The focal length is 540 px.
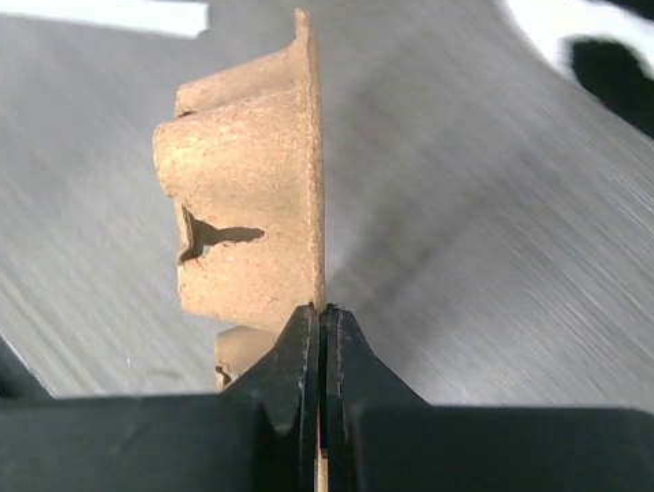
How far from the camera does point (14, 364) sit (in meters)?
0.358

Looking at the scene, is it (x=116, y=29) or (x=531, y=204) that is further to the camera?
(x=116, y=29)

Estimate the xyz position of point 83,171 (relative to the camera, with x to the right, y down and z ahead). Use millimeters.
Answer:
(-152, -47, 337)

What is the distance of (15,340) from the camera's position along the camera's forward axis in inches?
13.79

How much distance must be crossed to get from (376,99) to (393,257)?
0.292ft

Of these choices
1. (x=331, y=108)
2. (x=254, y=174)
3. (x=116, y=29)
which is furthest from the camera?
(x=116, y=29)

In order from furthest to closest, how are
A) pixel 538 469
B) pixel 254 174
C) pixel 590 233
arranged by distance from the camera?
pixel 590 233 → pixel 254 174 → pixel 538 469

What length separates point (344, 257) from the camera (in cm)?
30.6

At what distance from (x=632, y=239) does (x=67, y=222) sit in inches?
13.04

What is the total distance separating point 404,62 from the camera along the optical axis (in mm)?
297

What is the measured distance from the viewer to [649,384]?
10.90 inches

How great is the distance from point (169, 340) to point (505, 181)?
0.219 metres

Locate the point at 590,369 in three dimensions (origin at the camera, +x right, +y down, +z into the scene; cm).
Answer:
(14.2, 6.6, 28.2)

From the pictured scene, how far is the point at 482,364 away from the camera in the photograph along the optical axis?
29.3 cm

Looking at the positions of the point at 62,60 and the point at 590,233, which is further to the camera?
the point at 62,60

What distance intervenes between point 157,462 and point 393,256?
0.273 meters

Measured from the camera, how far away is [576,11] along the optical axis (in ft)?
0.856

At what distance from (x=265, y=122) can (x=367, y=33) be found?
0.184m

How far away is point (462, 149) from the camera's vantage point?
0.292m

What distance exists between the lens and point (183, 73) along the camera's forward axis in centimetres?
32.2

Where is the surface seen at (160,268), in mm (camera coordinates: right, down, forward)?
(-102, 14, 329)

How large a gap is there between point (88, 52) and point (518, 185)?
27.0 centimetres

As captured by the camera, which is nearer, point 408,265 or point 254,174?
point 254,174
